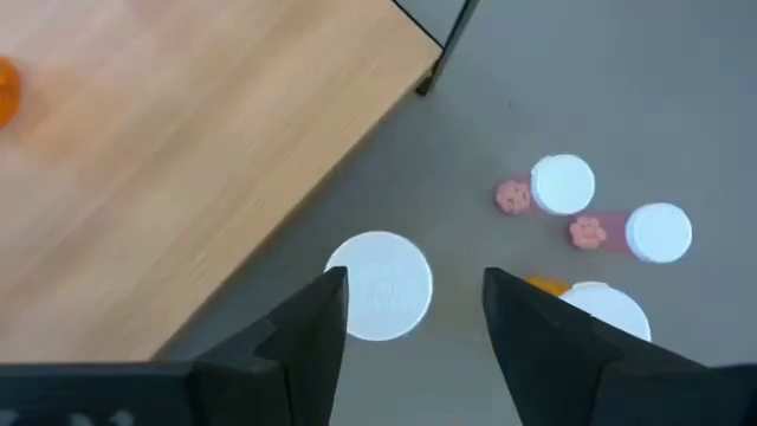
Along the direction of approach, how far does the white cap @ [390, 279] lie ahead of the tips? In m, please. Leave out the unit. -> 0.048
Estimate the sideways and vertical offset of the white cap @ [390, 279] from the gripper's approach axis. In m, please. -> 0.006 to the left; 0.026 down
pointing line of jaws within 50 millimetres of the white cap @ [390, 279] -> yes
